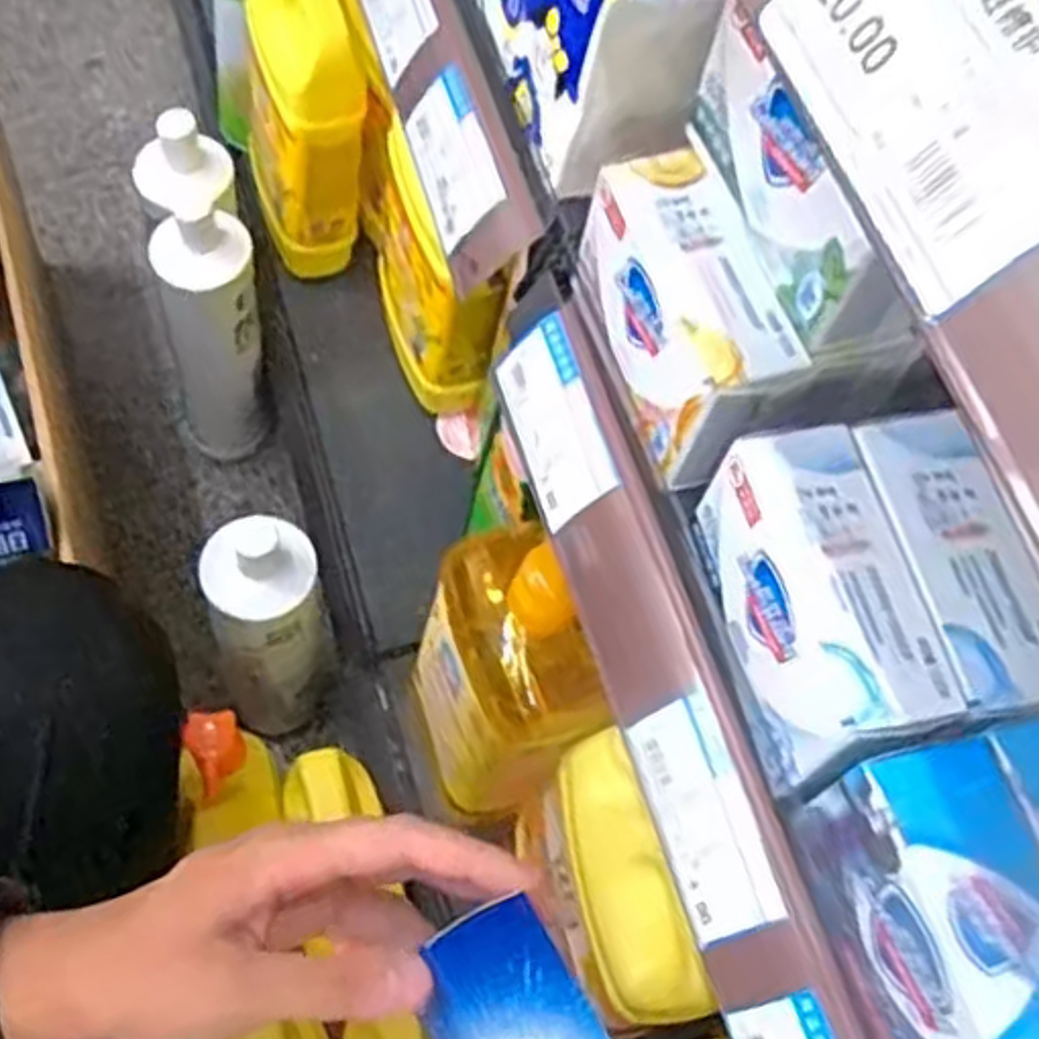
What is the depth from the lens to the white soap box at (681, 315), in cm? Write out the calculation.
Edges: (612, 166), (739, 434)
Actual span across the line of sight ~ 10.5 cm
Apparent span = sqrt((739 - 612)**2 + (434 - 166)**2) = 297 px
Focal length ~ 1150 px
Depth = focal length * actual span / apparent span = 1150 * 10.5 / 297 = 40.7 cm
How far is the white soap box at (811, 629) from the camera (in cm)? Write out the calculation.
Edges: (755, 436), (866, 741)
Actual span across the line of sight ~ 10.2 cm
Apparent span = sqrt((866 - 755)**2 + (741 - 436)**2) = 325 px
Depth = focal length * actual span / apparent span = 1150 * 10.2 / 325 = 36.1 cm
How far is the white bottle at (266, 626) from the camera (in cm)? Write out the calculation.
Edges: (245, 516), (297, 731)
Actual span across the line of sight ~ 15.3 cm
Apparent span = sqrt((297 - 245)**2 + (731 - 516)**2) = 221 px
Depth = focal length * actual span / apparent span = 1150 * 15.3 / 221 = 79.6 cm
